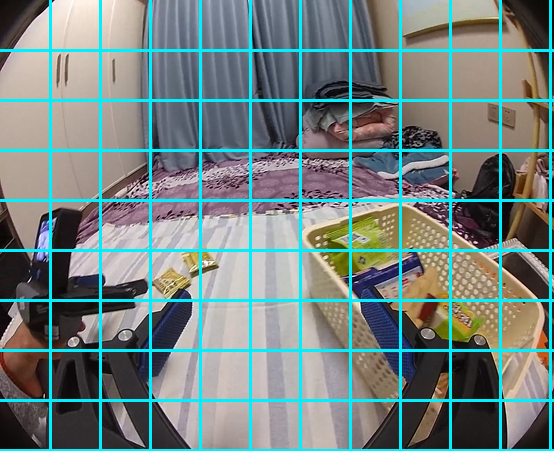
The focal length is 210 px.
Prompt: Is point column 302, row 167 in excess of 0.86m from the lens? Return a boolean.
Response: true

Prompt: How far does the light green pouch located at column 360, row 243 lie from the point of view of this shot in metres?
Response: about 0.240m

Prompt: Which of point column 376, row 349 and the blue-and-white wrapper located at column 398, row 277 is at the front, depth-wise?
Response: point column 376, row 349

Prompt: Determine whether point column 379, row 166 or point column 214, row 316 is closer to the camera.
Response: point column 214, row 316

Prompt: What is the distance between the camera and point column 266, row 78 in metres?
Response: about 1.188m

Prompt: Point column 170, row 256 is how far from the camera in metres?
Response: about 0.424m

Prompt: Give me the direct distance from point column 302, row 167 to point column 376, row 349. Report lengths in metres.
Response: about 1.147m

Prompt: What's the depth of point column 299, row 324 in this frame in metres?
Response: about 0.254m

